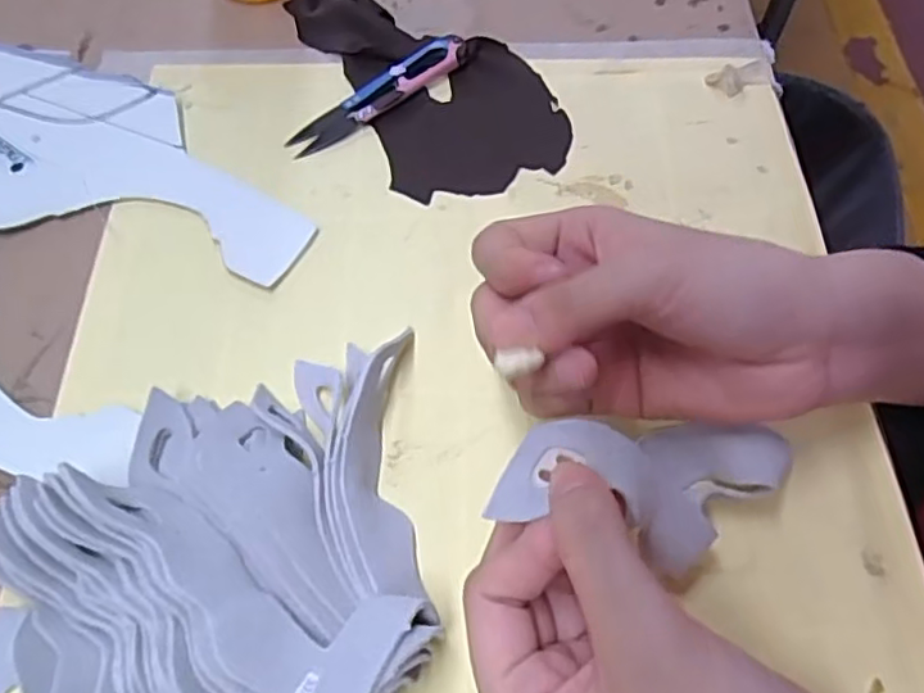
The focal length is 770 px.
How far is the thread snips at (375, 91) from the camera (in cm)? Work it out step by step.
Endpoints: (296, 157), (463, 40)
Actual size ≈ 9.9 cm
Apparent size = √((463 − 296)² + (157 − 40)²) = 204 px
Depth = focal length × actual size ÷ apparent size = 770 × 9.9 ÷ 204 = 37.4 cm
